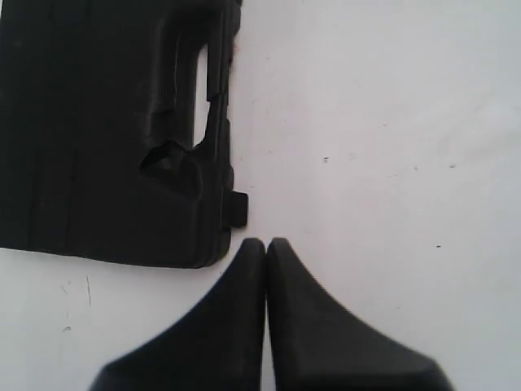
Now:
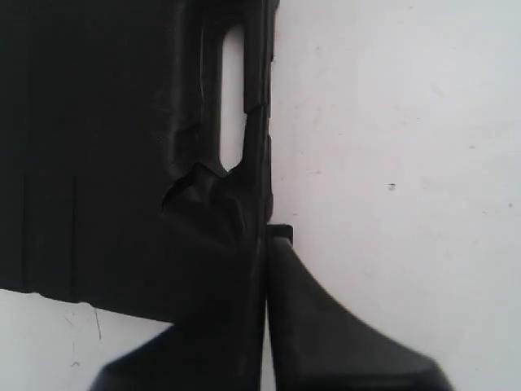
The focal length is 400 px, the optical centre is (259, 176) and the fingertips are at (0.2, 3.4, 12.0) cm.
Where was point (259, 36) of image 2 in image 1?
[218, 43]
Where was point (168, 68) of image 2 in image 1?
[149, 65]
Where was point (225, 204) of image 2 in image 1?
[190, 168]
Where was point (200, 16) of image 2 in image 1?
[175, 29]
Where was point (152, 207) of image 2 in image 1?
[131, 170]
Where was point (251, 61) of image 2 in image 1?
[212, 60]
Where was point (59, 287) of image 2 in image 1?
[56, 242]
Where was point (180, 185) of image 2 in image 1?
[155, 156]
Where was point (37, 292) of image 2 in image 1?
[38, 248]
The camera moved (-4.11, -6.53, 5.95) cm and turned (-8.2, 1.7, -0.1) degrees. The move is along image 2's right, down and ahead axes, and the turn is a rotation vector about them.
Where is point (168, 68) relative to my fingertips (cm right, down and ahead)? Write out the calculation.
In image 1: (149, 65)
Lens distortion: small
Without the rotation = (149, 65) rotated by (8.2, -1.7, 0.1) degrees = (130, -1)
Shift in y = -1 - 68 = -69 px
Pixels from centre = -1 - 176 = -177 px
Depth = (focal length * move down - pixels from centre * move ahead) / shift = (400 * (-6.53) - (-177) * 5.95) / (-69) = (-2612 - (-1053.15)) / (-69) = -1558.85 / (-69) = 22.6 cm
Right of the camera = (x - centre x) * depth / focal length = (168 - 259) * 22.6 / 400 = -5.1 cm
Down from the camera = (y - centre y) * depth / focal length = (68 - 176) * 22.6 / 400 = -6.1 cm
Offset = (right, down, depth) - fingertips = (-5.1, -6.1, 22.6) - (0.2, 3.4, 12.0) = (-5.3, -9.5, 10.6) cm
Is that point where the fingertips would close? no
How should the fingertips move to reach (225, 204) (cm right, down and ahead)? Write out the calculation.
In image 1: (190, 168)
Lens distortion: small
Without the rotation = (190, 168) rotated by (8.2, -1.7, 0.1) degrees = (177, 110)
Shift in y = 110 - 204 = -94 px
Pixels from centre = 110 - 176 = -66 px
Depth = (focal length * move down - pixels from centre * move ahead) / shift = (400 * (-6.53) - (-66) * 5.95) / (-94) = (-2612 - (-392.7)) / (-94) = -2219.3 / (-94) = 23.6 cm
Right of the camera = (x - centre x) * depth / focal length = (225 - 259) * 23.6 / 400 = -2.0 cm
Down from the camera = (y - centre y) * depth / focal length = (204 - 176) * 23.6 / 400 = 1.7 cm
Offset = (right, down, depth) - fingertips = (-2.0, 1.7, 23.6) - (0.2, 3.4, 12.0) = (-2.2, -1.7, 11.6) cm
Is that point where the fingertips would close? no
